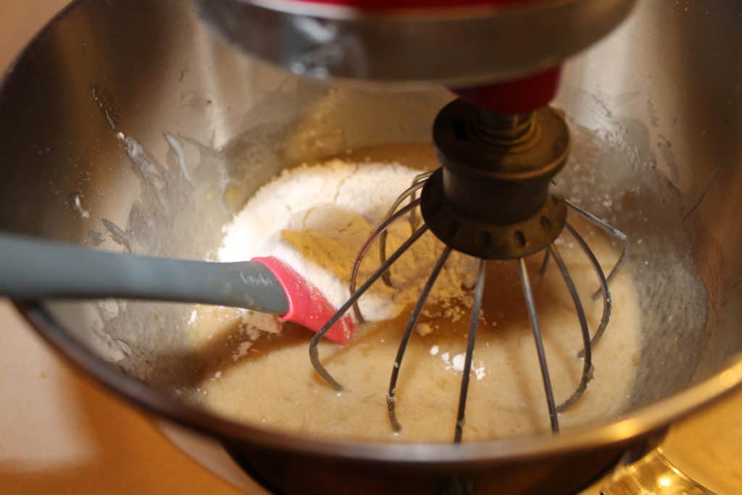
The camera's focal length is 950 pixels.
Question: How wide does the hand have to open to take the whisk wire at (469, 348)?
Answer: 0.2 centimetres

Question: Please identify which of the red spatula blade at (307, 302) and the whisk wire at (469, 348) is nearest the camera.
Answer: the whisk wire

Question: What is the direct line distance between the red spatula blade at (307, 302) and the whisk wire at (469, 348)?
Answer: 7.3 centimetres

